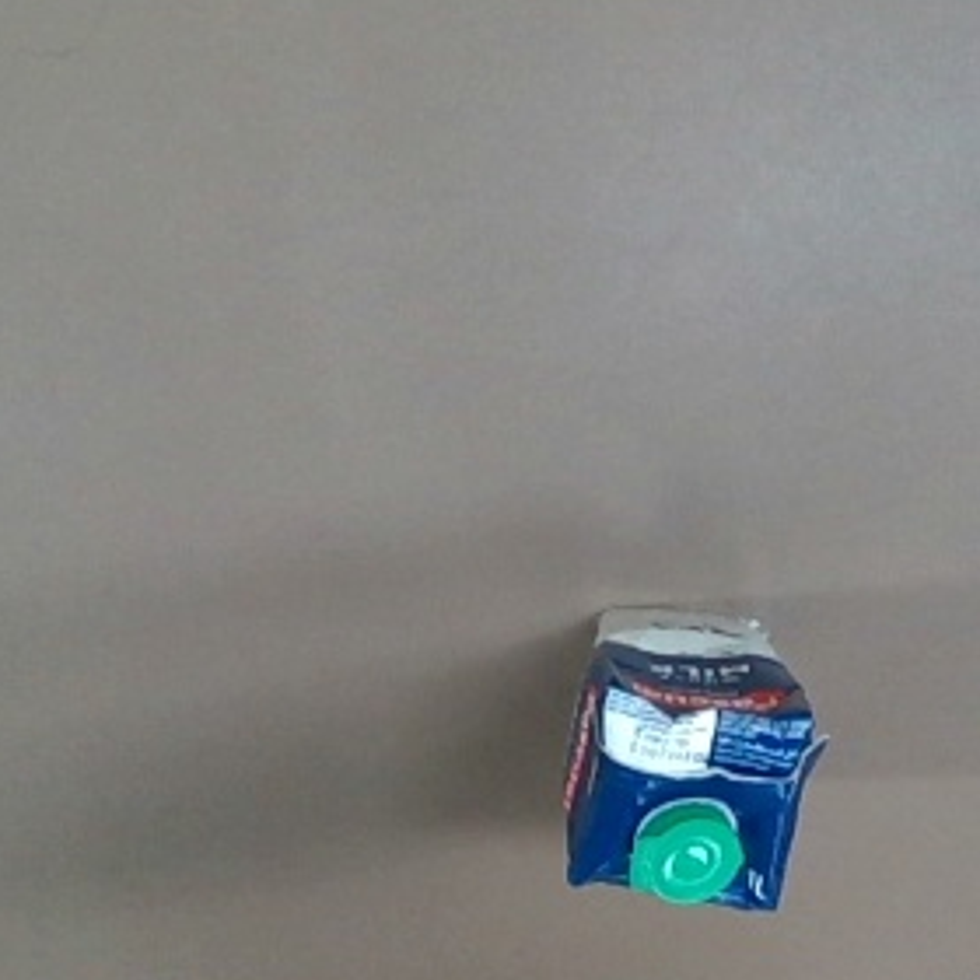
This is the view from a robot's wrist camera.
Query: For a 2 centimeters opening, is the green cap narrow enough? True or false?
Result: False.
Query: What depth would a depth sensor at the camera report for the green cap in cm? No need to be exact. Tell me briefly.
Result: Roughly 41 centimeters.
